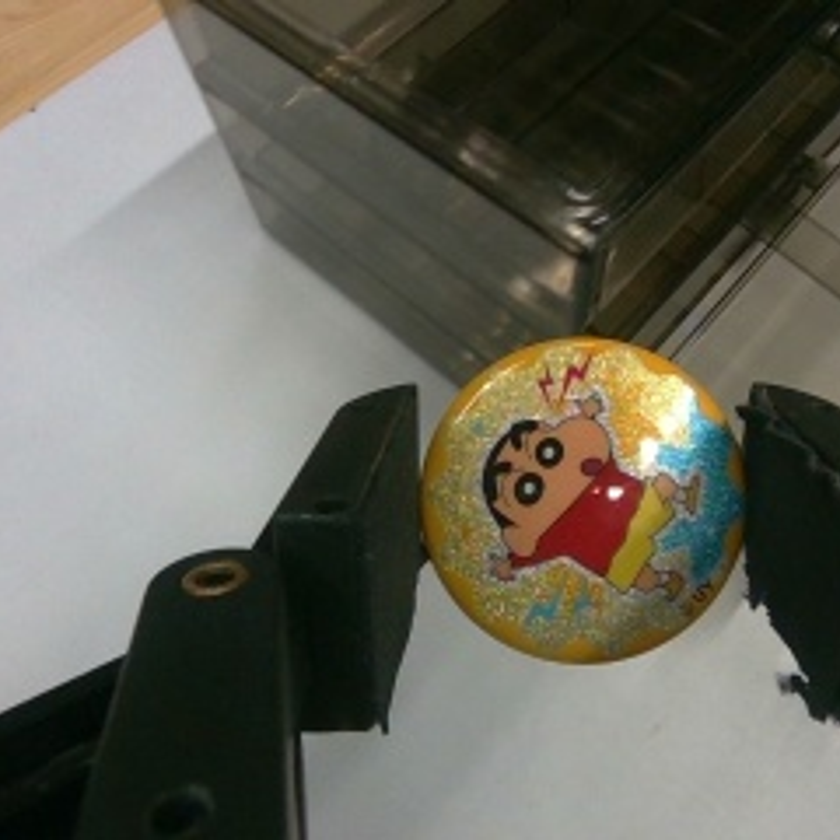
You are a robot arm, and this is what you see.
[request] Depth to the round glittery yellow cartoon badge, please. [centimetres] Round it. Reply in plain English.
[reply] The camera sees the round glittery yellow cartoon badge at a depth of 9 cm.
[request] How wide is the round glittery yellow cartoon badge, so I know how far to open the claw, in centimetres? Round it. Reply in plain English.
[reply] The span of the round glittery yellow cartoon badge from edge to edge is 4 cm.
